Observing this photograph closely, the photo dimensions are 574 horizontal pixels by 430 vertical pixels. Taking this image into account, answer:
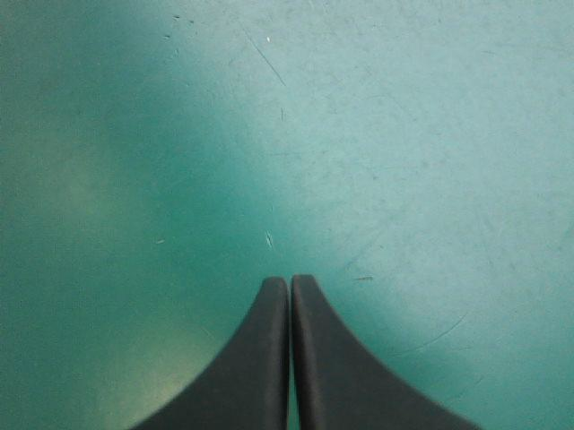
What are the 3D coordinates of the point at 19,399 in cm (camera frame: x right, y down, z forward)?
(-13.3, 10.4, 22.5)

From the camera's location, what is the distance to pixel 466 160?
221 millimetres

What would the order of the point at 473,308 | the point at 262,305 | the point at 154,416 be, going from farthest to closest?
1. the point at 473,308
2. the point at 262,305
3. the point at 154,416

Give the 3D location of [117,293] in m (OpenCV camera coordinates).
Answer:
(-0.085, 0.052, 0.230)

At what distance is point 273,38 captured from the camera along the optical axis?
0.824 feet

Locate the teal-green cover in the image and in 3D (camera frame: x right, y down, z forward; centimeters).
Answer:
(430, 134), at (7.5, -3.0, 22.6)

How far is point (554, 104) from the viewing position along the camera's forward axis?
0.724ft

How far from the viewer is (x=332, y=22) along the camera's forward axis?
9.77 inches

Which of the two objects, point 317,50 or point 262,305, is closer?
point 262,305

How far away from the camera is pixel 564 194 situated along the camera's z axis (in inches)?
8.28

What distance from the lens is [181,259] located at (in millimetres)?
230

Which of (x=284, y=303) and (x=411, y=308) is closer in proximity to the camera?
(x=284, y=303)

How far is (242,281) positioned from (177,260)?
37 mm

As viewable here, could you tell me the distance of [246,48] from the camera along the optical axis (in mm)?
252

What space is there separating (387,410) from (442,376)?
15.8 cm

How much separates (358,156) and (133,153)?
124 millimetres

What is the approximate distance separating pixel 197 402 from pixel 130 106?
0.220 m

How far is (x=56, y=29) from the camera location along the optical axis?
27.4cm
